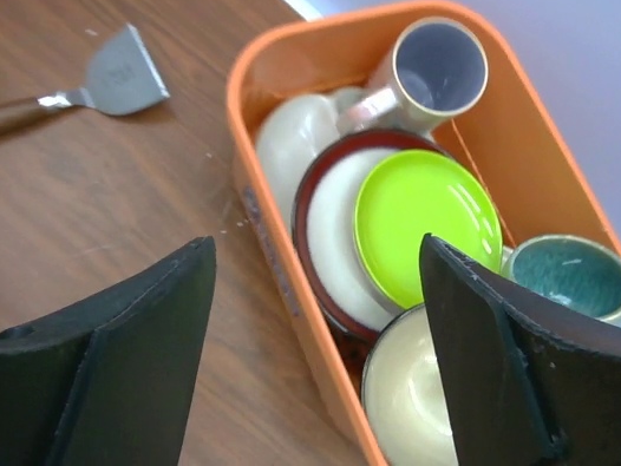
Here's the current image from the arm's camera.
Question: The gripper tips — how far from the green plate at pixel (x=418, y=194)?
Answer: 290 mm

